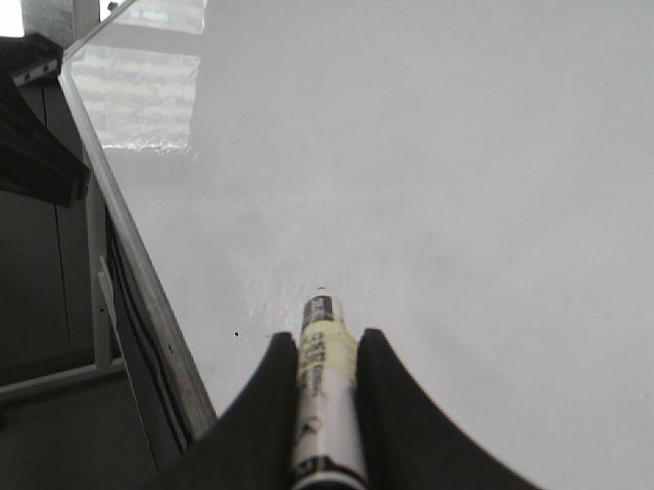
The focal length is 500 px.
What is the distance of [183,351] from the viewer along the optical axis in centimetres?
38.0

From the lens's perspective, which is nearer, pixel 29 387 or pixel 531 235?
pixel 531 235

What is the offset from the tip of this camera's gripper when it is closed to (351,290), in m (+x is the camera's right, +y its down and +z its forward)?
(0.013, 0.007, 0.230)

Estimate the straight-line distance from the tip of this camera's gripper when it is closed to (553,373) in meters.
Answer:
0.19

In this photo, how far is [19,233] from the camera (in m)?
1.07

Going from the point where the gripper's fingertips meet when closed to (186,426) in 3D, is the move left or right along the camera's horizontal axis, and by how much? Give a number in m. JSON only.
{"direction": "left", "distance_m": 0.101}

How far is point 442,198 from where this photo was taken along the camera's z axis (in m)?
0.34

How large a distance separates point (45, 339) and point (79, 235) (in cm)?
34.3

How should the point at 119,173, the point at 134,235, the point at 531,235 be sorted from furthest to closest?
the point at 119,173 > the point at 134,235 > the point at 531,235

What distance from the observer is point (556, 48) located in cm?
35.0

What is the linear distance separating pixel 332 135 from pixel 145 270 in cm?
20.4

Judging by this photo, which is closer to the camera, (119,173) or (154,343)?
(154,343)

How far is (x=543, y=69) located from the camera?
13.66 inches

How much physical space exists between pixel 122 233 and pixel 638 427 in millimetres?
439

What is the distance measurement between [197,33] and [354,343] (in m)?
0.63

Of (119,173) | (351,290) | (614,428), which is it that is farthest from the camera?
(119,173)

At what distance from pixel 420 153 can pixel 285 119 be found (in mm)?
157

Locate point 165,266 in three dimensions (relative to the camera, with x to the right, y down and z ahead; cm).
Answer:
(-14.7, 2.9, 44.5)

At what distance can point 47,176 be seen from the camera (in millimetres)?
266

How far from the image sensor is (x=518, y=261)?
294mm

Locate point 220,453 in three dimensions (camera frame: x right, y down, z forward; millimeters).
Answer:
(-15, 30, 68)

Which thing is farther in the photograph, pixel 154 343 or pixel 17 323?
pixel 17 323

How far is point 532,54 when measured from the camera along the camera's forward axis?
0.36 metres

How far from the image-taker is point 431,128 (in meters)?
0.38

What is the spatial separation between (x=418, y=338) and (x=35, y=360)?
1307mm

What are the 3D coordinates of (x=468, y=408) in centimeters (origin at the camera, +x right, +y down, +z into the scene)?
(7.5, 9.5, 27.3)

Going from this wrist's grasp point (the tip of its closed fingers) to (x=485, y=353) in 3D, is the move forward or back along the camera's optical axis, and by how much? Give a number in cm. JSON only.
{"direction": "forward", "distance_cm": 16.4}
